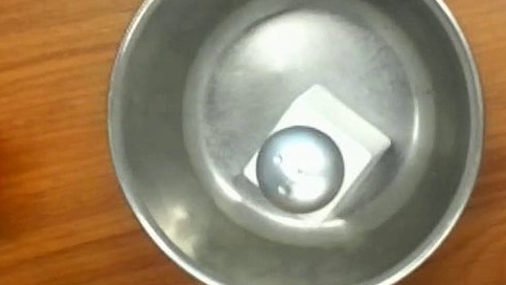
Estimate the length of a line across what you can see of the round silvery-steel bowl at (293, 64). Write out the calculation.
Physical span ≈ 12.0 cm
Edges: (110, 88), (481, 146)
Apparent span = √((481 - 110)² + (146 - 88)²) = 376 px
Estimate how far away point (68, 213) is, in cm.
30.2
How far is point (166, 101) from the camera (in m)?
0.273
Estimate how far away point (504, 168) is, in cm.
28.6
